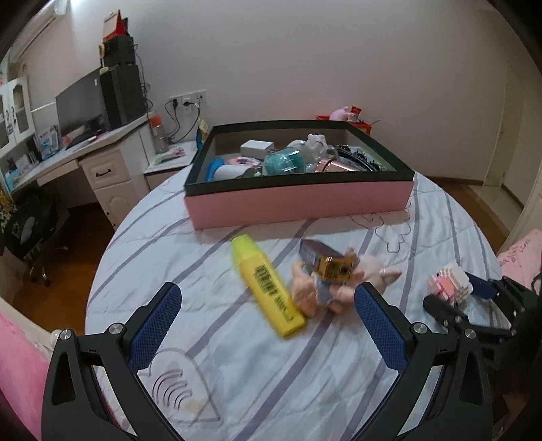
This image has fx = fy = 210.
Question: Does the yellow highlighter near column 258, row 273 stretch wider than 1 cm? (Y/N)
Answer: Y.

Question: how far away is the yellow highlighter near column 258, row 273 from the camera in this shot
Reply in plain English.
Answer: The yellow highlighter near column 258, row 273 has a depth from the camera of 166 mm.

